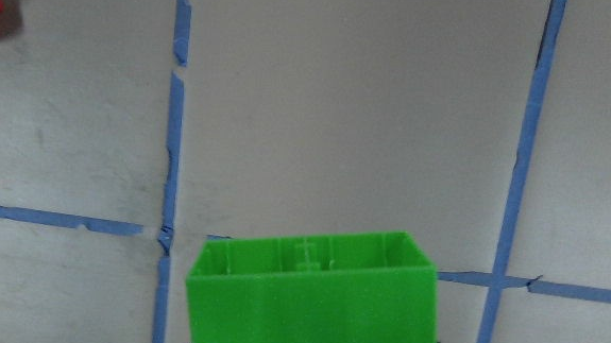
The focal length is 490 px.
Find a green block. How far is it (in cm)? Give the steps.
Location: (311, 321)
Endpoints: (191, 337), (436, 337)
Span in pixels = 436 - 191 = 245 px
Physical span ~ 6.2 cm
Distance = focal length * physical span / span in pixels = 490 * 6.2 / 245 = 12.4 cm
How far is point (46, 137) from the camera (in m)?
0.34
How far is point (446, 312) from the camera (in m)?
0.36
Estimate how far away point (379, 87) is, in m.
0.33
